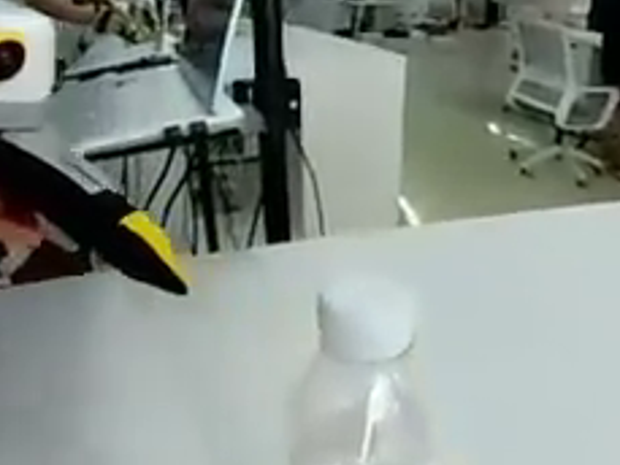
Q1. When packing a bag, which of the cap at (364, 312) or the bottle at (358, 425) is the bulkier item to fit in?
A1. the bottle

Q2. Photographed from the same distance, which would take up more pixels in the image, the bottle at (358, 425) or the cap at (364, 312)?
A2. the bottle

